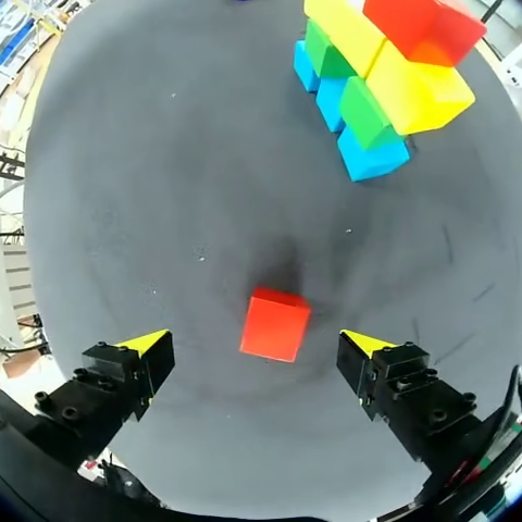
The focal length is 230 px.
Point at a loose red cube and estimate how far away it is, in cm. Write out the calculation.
Location: (275, 324)
Endpoints: (245, 318), (304, 331)
Apparent size = sqrt((304 - 245)^2 + (331 - 318)^2) = 60 px
Actual size: about 3.0 cm
Distance from the camera = focal length * actual size / apparent size = 230 * 3.0 / 60 = 11.5 cm
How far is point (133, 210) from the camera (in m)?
0.14
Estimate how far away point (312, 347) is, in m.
0.14
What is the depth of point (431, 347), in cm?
13.2
